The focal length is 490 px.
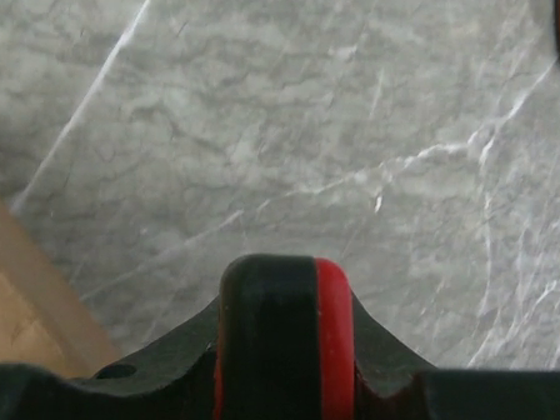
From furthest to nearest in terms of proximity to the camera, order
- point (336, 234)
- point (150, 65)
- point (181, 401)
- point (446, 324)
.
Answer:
point (446, 324) → point (336, 234) → point (150, 65) → point (181, 401)

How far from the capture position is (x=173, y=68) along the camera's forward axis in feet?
0.719

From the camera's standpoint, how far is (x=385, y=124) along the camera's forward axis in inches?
10.80

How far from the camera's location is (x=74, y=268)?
210mm

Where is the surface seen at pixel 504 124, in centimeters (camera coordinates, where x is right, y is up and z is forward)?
(14.9, 5.7, 31.9)

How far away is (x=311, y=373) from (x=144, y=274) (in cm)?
16.0

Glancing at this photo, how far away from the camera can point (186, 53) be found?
221 mm

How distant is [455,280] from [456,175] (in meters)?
0.069

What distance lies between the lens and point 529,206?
341 millimetres

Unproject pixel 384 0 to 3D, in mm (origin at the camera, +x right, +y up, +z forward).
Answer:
(57, 113, 264)

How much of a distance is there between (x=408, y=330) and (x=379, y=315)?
0.027 metres

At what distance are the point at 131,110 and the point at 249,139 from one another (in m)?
0.055

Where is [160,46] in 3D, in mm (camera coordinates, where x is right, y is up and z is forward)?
(-51, 70, 216)

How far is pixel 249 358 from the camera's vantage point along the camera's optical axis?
7.8 centimetres

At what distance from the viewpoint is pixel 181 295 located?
0.233 m

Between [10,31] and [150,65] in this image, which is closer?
[10,31]

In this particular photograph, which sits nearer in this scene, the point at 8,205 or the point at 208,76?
the point at 8,205

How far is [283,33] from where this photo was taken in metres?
0.240

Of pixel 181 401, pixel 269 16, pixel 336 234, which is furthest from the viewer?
pixel 336 234

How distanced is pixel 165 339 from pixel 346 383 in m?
0.040

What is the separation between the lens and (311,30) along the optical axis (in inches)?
9.72

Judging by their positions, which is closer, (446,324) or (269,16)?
(269,16)

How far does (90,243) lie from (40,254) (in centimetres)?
2.0
